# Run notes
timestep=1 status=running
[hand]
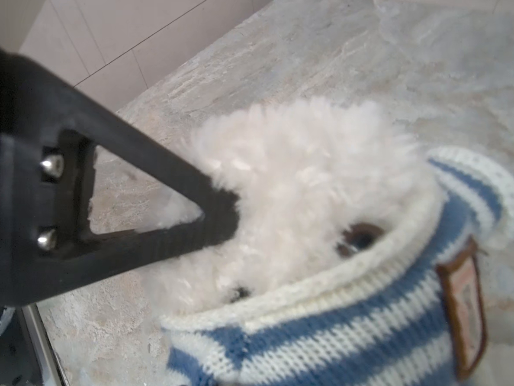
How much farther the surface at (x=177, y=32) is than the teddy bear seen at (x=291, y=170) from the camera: 535mm.
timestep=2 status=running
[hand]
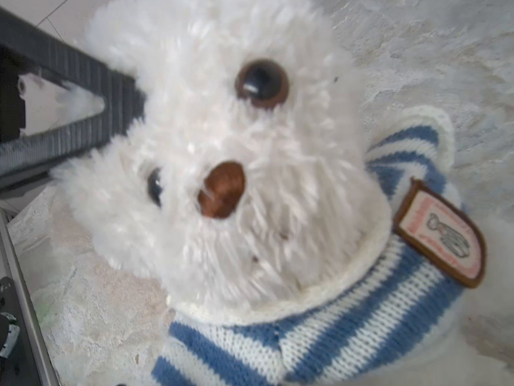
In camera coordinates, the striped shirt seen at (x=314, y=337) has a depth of 97mm.
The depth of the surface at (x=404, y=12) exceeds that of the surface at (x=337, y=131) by 364mm.
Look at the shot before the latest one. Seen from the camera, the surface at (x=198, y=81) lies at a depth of 540mm.
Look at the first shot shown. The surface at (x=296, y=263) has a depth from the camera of 82mm.
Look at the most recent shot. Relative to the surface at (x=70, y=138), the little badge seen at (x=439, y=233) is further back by 29mm.
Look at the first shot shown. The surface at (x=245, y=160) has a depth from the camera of 97mm.
